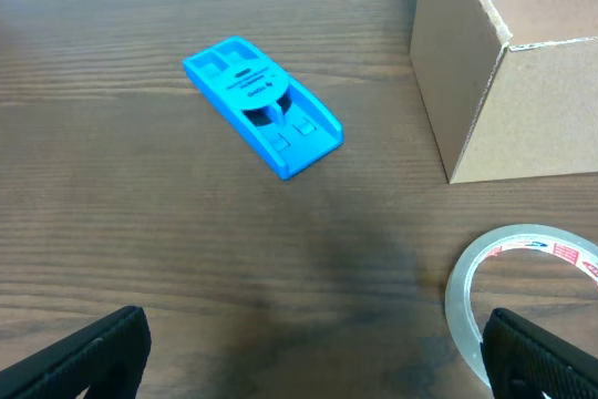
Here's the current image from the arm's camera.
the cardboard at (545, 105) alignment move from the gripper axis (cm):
right: 11, then up: 4
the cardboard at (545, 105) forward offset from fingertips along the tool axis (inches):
4
